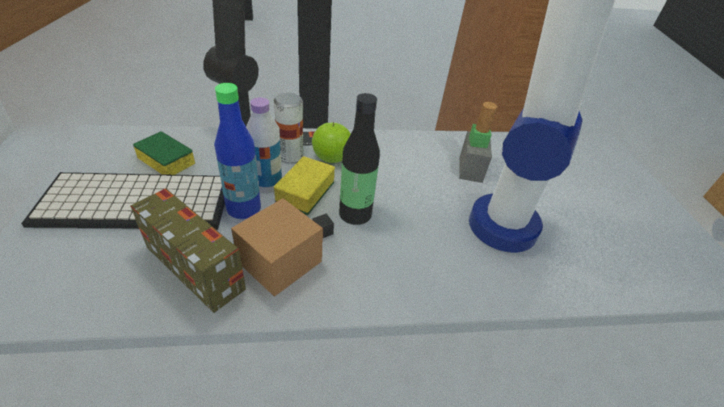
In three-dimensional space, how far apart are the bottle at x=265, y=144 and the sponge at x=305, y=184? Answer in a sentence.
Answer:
The sponge at x=305, y=184 lies at a distance from the bottle at x=265, y=144 of about 9.8 centimeters.
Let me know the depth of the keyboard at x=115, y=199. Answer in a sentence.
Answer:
The camera is separated from the keyboard at x=115, y=199 by 70.9 centimeters.
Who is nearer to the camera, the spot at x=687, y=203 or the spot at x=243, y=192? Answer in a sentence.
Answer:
Out of the spot at x=687, y=203 and the spot at x=243, y=192, closest to the camera is the spot at x=243, y=192.
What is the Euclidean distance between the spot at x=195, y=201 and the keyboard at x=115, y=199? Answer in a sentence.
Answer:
Going straight from the spot at x=195, y=201 to the keyboard at x=115, y=199 covers 13.3 centimeters.
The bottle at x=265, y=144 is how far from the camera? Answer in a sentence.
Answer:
The bottle at x=265, y=144 appears at a camera distance of 70.0 centimeters.
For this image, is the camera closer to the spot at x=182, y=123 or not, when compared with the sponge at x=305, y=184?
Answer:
No.
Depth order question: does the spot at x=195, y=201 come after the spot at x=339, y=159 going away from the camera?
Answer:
No.
